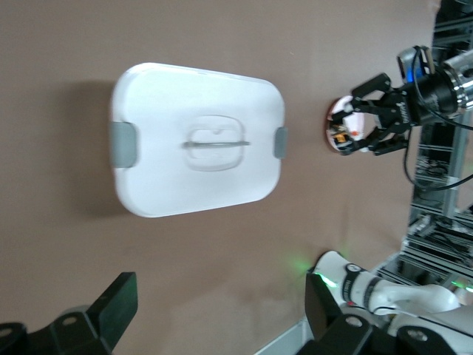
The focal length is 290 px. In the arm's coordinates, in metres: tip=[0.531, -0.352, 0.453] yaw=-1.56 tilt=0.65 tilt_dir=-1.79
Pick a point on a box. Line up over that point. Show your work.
Box: at (196, 140)
Spot straight below the gripper: (85, 172)
Offset right in the image ≈ 0.152 m
Offset up in the image ≈ 0.055 m
Image right, in the arm's axes = (cos(yaw), sin(yaw)) = (cos(-1.56), sin(-1.56)) = (0.011, -1.000)
Image up, in the arm's axes = (-sin(yaw), cos(yaw)) = (1.000, 0.011)
Move = offset right × image right + offset up × image up = 0.152 × (0.011, -1.000) + 0.055 × (1.000, 0.011) = (0.057, -0.151) m
Goal = tip + move = (0.531, -0.352) + (0.057, -0.151) = (0.588, -0.503) m
Length of the move = √(0.057² + (-0.151)²) = 0.161 m
Lined up already (within 0.02 m)? 0.161 ≥ 0.02, so no
